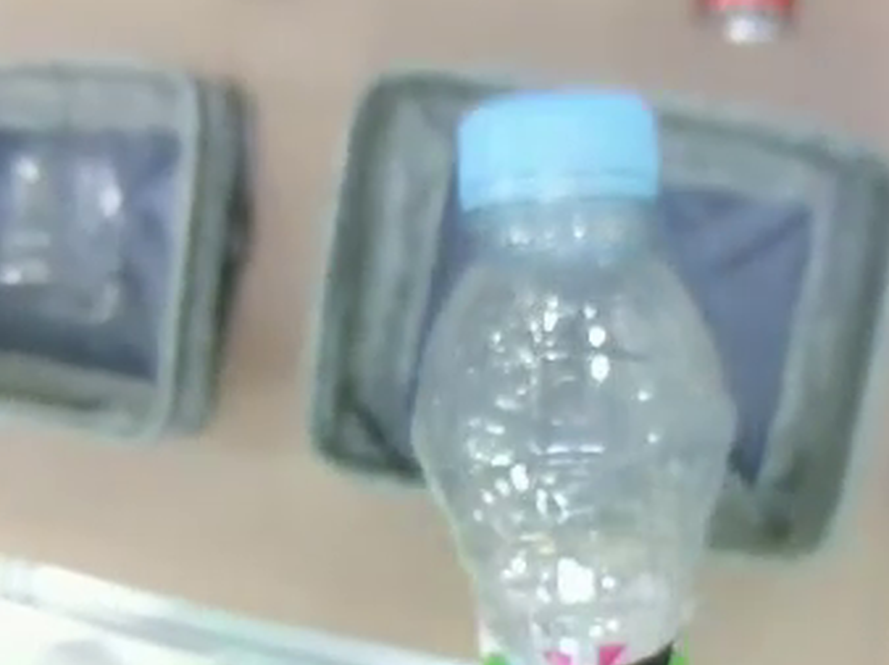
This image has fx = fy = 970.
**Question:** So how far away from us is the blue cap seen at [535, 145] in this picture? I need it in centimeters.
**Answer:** 13.3 cm

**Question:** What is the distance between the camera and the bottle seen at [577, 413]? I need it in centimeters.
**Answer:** 13.0 cm

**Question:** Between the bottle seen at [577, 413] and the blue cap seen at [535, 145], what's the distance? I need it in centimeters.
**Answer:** 3.9 cm

